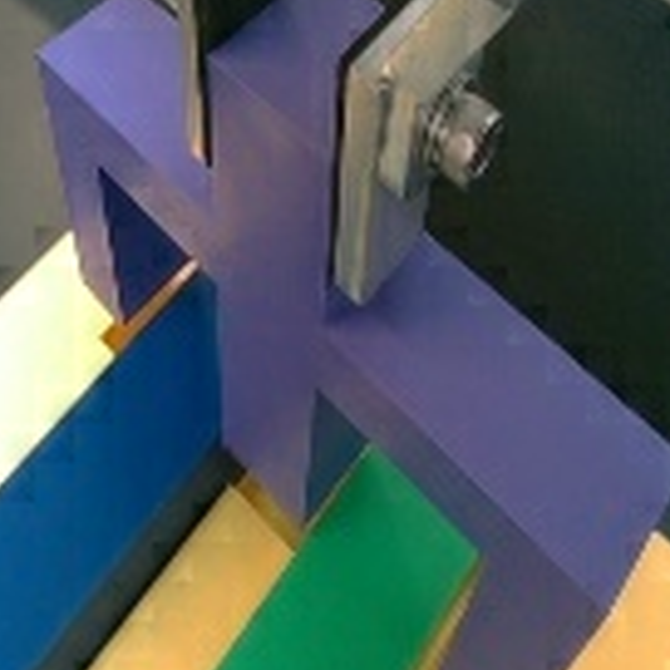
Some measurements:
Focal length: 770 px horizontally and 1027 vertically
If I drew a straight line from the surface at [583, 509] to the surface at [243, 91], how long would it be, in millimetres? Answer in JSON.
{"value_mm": 83}
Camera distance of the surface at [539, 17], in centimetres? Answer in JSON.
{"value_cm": 29.1}
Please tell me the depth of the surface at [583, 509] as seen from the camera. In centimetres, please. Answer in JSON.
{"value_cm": 14.2}
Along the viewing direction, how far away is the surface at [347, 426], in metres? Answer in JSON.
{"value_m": 0.191}
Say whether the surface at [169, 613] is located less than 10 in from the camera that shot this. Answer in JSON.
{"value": true}
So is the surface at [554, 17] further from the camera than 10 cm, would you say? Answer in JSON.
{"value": true}
